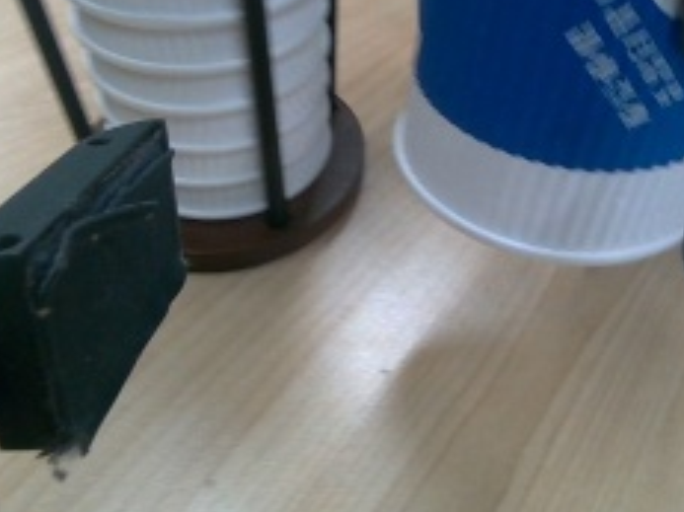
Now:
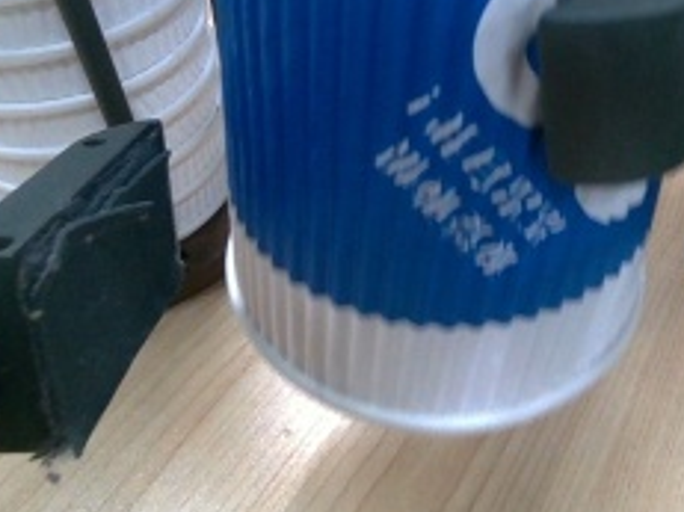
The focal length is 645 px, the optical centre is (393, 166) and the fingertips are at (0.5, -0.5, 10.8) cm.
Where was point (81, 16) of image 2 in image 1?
out of view
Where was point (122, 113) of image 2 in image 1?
[264, 79]
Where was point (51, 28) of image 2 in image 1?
out of view
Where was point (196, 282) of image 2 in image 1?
[293, 241]
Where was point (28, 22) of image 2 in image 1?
out of view
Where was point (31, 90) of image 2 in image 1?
[191, 52]
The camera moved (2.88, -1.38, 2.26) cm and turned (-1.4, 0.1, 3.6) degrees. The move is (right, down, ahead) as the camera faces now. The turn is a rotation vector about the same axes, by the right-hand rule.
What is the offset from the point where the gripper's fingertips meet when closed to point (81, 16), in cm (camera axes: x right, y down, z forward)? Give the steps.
Match in image 1: out of view, so can't triangulate
Depth ≈ 13.6 cm
Right of the camera = (x - centre x) · depth / focal length = (81 - 393) · 13.6 / 645 = -6.6 cm
Down from the camera = (y - centre y) · depth / focal length = (16 - 166) · 13.6 / 645 = -3.2 cm
Offset = (right, down, depth) - fingertips = (-6.6, -3.2, 13.6) - (0.5, -0.5, 10.8) = (-7.1, -2.7, 2.8) cm
Would the fingertips close on that exact spot? no
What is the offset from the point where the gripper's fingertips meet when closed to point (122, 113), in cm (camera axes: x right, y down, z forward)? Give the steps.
Match in image 1: (264, 79)
Lens distortion: small
With the camera's turn undone = (264, 79) rotated by (1.4, -0.1, -3.6) degrees = (257, 71)
Disparity in x = 257 - 122 = 135 px
Pixels from centre = 257 - 393 = -136 px
Depth = (focal length · move right - pixels from centre · move ahead) / disparity = (645 · 2.88 - (-136) · 2.26) / 135 = (1857.6 - (-307.36)) / 135 = 2164.96 / 135 = 16.0 cm
Right of the camera = (x - centre x) · depth / focal length = (122 - 393) · 16.0 / 645 = -6.7 cm
Down from the camera = (y - centre y) · depth / focal length = (113 - 166) · 16.0 / 645 = -1.3 cm
Offset = (right, down, depth) - fingertips = (-6.7, -1.3, 16.0) - (0.5, -0.5, 10.8) = (-7.2, -0.8, 5.2) cm
Would the fingertips close on that exact spot? no
